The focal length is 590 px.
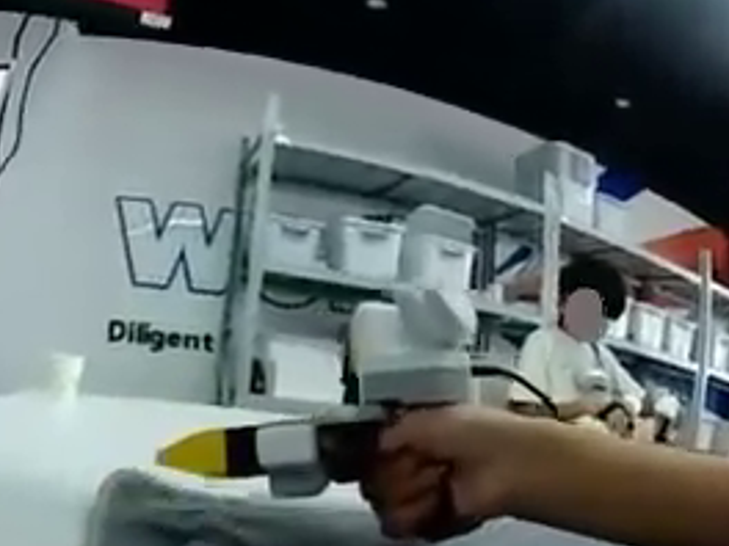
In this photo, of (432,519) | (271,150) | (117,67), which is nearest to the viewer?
(432,519)

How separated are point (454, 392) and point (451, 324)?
38 mm

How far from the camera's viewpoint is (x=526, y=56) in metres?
3.163

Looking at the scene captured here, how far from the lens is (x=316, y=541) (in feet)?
1.078

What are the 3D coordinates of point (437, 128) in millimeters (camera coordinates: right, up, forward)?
(493, 905, 3593)

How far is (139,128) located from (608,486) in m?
3.009

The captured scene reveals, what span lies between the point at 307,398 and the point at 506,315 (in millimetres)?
1095

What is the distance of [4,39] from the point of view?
2.443 m

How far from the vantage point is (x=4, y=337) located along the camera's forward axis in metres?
2.383

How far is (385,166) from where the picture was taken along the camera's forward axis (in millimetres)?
2754

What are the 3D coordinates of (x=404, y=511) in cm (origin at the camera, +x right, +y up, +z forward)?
(2.7, -12.7, 30.5)

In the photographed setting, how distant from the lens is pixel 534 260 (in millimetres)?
3613

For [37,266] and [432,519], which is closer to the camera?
[432,519]

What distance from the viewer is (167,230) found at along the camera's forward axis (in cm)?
284.2

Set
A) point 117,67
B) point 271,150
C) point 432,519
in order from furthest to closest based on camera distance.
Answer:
point 117,67
point 271,150
point 432,519

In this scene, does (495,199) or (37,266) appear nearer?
(37,266)

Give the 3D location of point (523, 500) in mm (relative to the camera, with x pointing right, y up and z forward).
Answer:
(87, -108, 279)

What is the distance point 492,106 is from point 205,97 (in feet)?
5.915

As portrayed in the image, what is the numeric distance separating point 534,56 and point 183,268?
7.629ft

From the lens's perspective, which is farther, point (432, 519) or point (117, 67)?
point (117, 67)

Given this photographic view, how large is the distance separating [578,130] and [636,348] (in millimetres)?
1472

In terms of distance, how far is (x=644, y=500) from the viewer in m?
0.261

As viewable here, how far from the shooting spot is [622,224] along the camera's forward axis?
347.5cm
